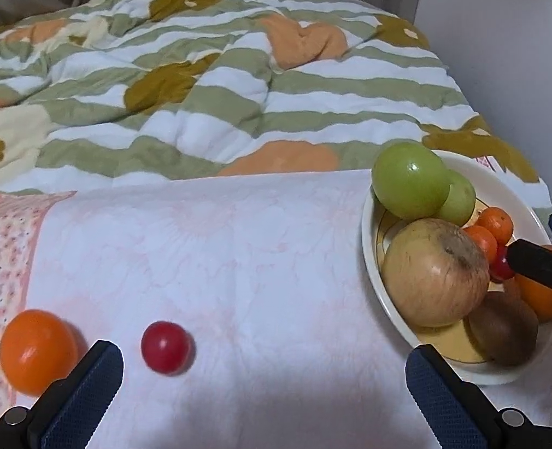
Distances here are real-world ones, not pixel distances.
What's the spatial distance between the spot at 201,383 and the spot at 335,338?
My estimate is 9.4 centimetres.
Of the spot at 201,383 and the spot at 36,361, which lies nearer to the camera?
The spot at 36,361.
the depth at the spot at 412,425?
It's 18.7 centimetres away.
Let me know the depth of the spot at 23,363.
Close to 14.6 centimetres.
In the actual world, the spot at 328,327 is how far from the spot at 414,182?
I'd say 11.3 centimetres.
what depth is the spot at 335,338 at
That's 21.7 centimetres.
